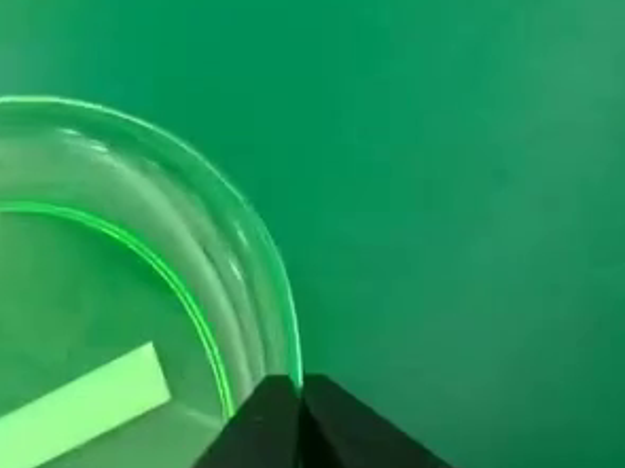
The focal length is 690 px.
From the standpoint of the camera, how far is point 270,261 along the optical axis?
12.4 cm

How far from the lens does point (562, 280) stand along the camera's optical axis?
4.49 inches

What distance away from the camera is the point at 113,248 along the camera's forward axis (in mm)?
133

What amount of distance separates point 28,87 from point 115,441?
0.280 feet

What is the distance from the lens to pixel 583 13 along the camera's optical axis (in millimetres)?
135

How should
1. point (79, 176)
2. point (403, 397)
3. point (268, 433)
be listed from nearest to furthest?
1. point (268, 433)
2. point (403, 397)
3. point (79, 176)

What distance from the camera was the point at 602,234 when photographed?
11.6 cm

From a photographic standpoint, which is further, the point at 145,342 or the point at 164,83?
the point at 164,83

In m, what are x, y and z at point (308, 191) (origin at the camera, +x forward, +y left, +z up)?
(0.129, 0.001, 0.008)

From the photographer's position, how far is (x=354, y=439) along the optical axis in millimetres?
80

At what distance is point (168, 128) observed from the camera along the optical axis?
0.142m

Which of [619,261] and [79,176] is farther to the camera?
[79,176]

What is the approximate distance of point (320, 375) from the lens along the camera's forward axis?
0.104 metres

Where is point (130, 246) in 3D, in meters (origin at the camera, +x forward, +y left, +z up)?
(0.132, 0.036, -0.002)

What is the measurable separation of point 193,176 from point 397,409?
2.26 inches

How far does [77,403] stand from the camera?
122 millimetres

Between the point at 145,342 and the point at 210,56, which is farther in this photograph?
the point at 210,56

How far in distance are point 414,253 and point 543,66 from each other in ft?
0.139

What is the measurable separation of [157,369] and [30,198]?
49mm

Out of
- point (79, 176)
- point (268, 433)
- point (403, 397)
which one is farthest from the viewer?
point (79, 176)

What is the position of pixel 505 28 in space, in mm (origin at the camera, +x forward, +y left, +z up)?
(137, -35, 38)

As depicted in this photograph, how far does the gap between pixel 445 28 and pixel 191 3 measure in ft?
0.184

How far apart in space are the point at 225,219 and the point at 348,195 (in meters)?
0.023
